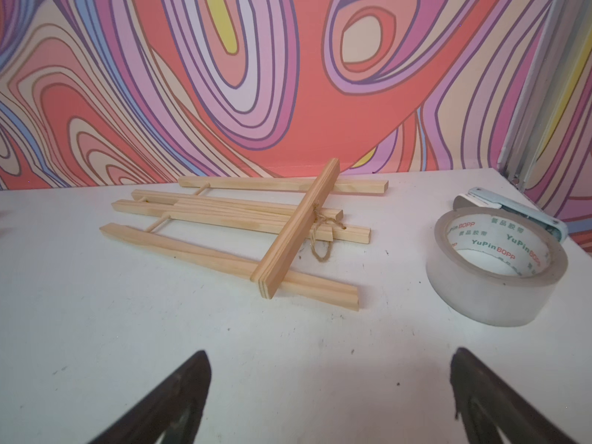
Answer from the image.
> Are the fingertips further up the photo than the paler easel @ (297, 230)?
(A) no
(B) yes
(A) no
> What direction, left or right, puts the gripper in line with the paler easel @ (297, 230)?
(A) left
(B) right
(A) left
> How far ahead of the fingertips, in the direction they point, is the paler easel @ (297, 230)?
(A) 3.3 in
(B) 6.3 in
(B) 6.3 in
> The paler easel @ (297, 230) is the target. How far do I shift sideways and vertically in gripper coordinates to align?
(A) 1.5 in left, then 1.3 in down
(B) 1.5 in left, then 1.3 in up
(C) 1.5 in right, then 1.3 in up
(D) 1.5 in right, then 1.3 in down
(A) 1.5 in left, then 1.3 in down
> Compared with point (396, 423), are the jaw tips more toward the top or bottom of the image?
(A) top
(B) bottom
(A) top
